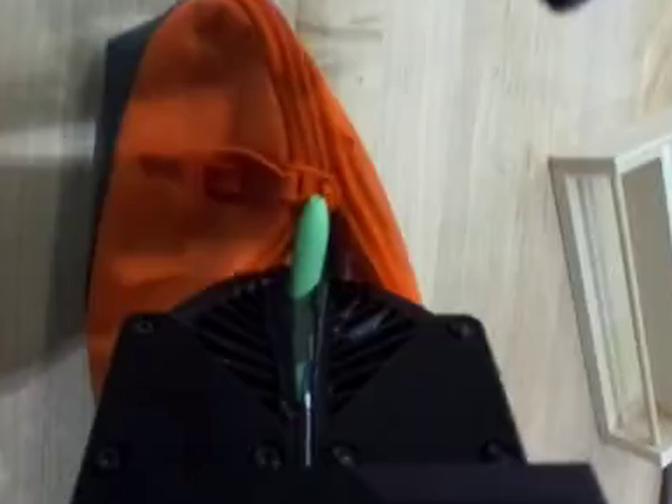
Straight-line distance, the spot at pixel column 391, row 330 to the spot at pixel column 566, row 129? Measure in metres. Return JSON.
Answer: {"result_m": 0.255}
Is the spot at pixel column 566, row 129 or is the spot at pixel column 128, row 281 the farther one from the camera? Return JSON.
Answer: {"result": "spot at pixel column 566, row 129"}
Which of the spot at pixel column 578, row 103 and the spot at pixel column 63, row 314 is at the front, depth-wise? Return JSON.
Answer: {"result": "spot at pixel column 63, row 314"}
